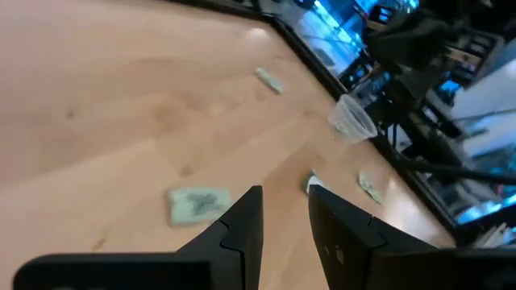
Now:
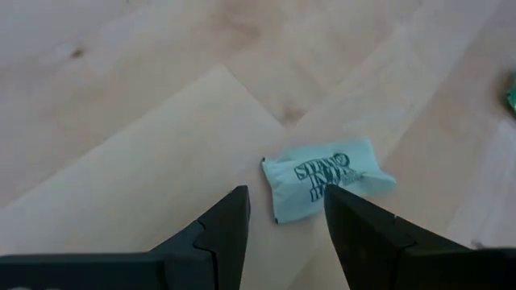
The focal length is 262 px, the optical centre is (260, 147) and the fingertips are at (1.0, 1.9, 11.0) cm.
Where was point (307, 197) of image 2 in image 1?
[189, 212]
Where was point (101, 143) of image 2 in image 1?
[65, 167]
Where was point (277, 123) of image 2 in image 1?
[176, 175]
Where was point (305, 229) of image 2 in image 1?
[186, 229]
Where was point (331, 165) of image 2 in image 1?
[205, 199]
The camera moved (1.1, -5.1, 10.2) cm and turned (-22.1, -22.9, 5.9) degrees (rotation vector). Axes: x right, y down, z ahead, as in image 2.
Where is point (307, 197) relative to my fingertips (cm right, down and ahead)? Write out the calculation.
In image 1: (189, 212)
Lens distortion: small
Corrected for the turn = (189, 212) rotated by (22.1, 22.9, -5.9) degrees = (299, 109)
Shift in y = 109 − 197 = -88 px
Pixels from centre = 109 − 147 = -38 px
Depth = (focal length × move down − pixels from centre × move ahead) ÷ shift = (262 × (-5.1) − (-38) × 10.2) ÷ (-88) = (-1336.2 − (-387.6)) ÷ (-88) = -948.6 ÷ (-88) = 10.8 cm
Right of the camera = (x − centre x) × depth ÷ focal length = (307 − 260) × 10.8 ÷ 262 = 1.9 cm
Down from the camera = (y − centre y) × depth ÷ focal length = (197 − 147) × 10.8 ÷ 262 = 2.1 cm
Offset = (right, down, depth) − fingertips = (1.9, 2.1, 10.8) − (1.0, 1.9, 11.0) = (0.9, 0.2, -0.2) cm
Between the fingers? yes
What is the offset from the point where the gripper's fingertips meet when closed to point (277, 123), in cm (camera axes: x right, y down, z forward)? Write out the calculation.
In image 1: (176, 175)
Lens distortion: small
Corrected for the turn = (176, 175) rotated by (22.1, 22.9, -5.9) degrees = (282, 75)
Shift in y = 75 − 123 = -48 px
Pixels from centre = 75 − 147 = -72 px
Depth = (focal length × move down − pixels from centre × move ahead) ÷ shift = (262 × (-5.1) − (-72) × 10.2) ÷ (-48) = (-1336.2 − (-734.4)) ÷ (-48) = -601.8 ÷ (-48) = 12.5 cm
Right of the camera = (x − centre x) × depth ÷ focal length = (277 − 260) × 12.5 ÷ 262 = 0.8 cm
Down from the camera = (y − centre y) × depth ÷ focal length = (123 − 147) × 12.5 ÷ 262 = -1.1 cm
Offset = (right, down, depth) − fingertips = (0.8, -1.1, 12.5) − (1.0, 1.9, 11.0) = (-0.2, -3.0, 1.5) cm
Between the fingers? no
